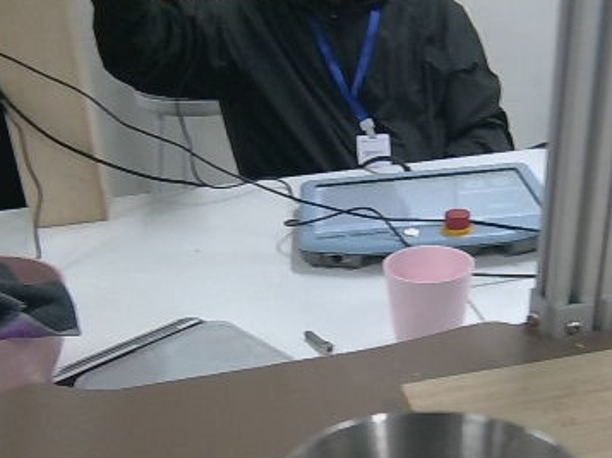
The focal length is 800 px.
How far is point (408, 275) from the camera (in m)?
0.700
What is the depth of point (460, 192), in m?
0.979
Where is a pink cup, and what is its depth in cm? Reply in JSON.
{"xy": [427, 287], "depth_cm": 64.3}
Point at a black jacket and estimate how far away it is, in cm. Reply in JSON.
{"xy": [316, 60], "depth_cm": 135.1}
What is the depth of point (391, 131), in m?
1.394
